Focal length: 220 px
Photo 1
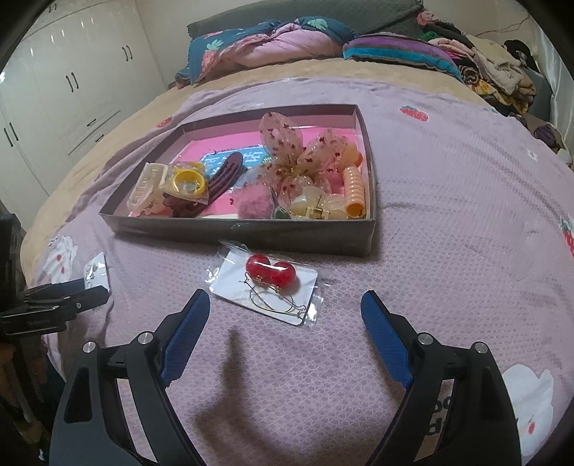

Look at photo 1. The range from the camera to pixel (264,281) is 14.2 cm.
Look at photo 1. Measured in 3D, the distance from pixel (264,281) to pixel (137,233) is 16.7 cm.
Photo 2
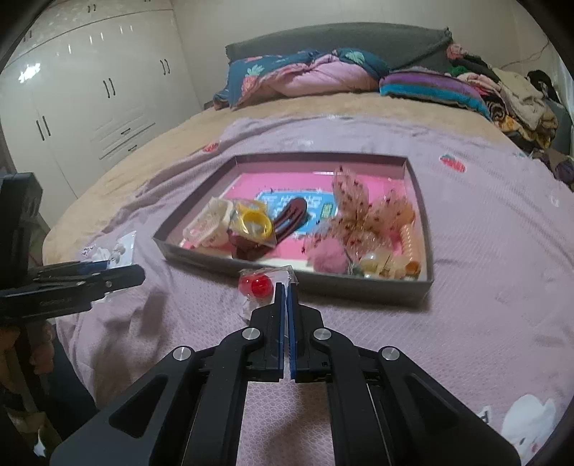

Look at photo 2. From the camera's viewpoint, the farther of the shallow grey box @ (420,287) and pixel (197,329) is pixel (197,329).
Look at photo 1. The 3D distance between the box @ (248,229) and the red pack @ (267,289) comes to 4.3 cm.
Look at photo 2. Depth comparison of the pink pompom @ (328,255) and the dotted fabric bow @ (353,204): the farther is the dotted fabric bow.
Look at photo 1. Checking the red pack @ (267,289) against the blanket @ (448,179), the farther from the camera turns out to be the blanket.
